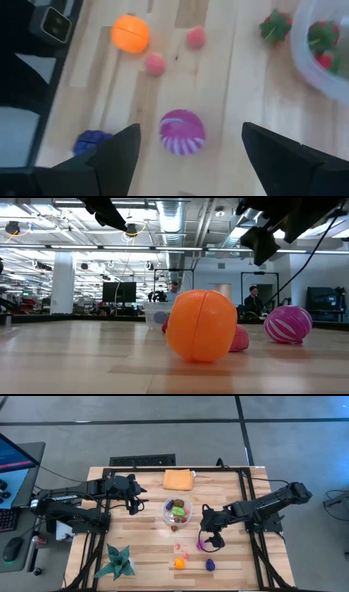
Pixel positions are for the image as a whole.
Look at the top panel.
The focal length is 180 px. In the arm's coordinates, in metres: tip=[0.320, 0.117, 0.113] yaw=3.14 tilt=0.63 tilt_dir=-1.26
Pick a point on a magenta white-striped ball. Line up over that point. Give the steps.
Magenta white-striped ball: at (182, 132)
Where the gripper would land: (203, 135)
Gap right in the image ≈ -0.021 m
Gap up in the image ≈ 0.002 m
Image right, in the arm's axes = (cos(yaw), sin(yaw)) = (cos(3.14), sin(3.14)) = (-1.000, 0.002)
Image up, in the arm's axes = (-sin(yaw), cos(yaw)) = (-0.002, -1.000)
Move = gap right * image right + gap up * image up = -0.021 * (-1.000, 0.002) + 0.002 * (-0.002, -1.000) = (0.021, -0.002) m
New position = tip + move = (0.320, 0.117) + (0.021, -0.002) = (0.341, 0.115) m
Length of the move = sqrt(0.021^2 + (-0.002)^2) = 0.021 m
Lined up before moving (within 0.02 m)? 0.021 >= 0.02, so no
